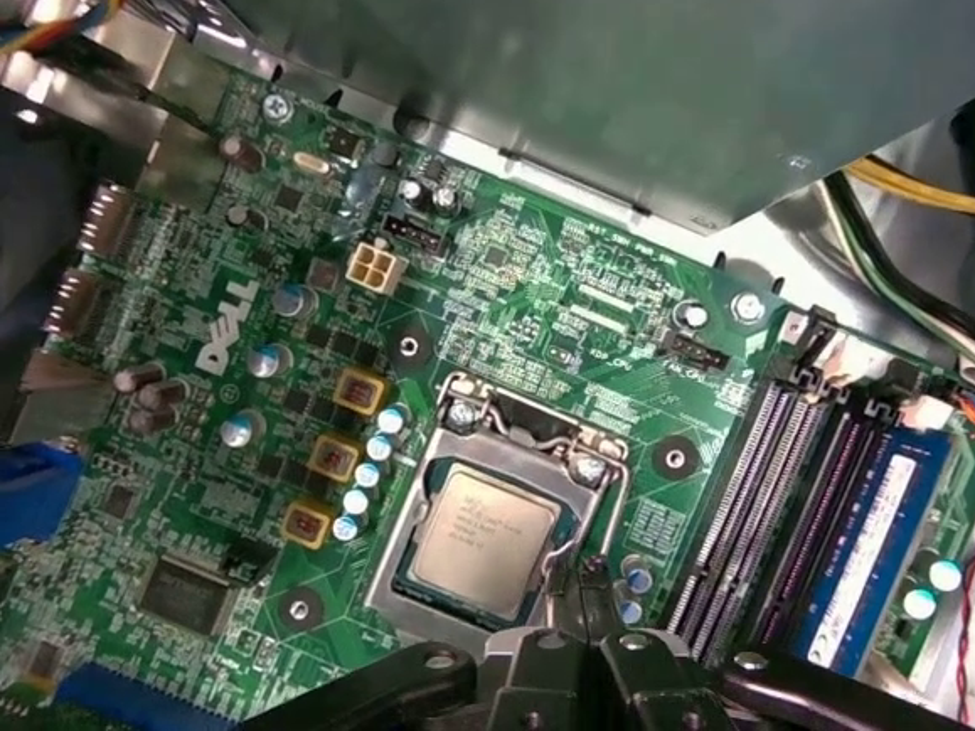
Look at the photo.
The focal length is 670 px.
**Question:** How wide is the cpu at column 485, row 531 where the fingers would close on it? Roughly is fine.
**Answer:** 31 millimetres

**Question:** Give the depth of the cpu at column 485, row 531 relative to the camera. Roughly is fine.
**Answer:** 169 millimetres

